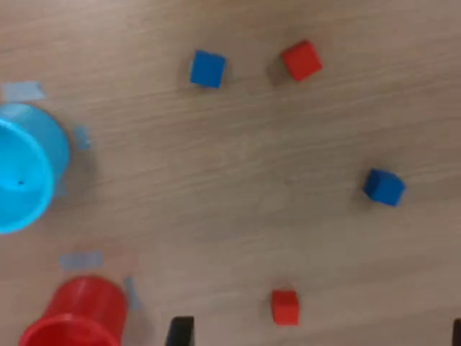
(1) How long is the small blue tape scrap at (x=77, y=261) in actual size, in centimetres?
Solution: roughly 4.3 centimeters
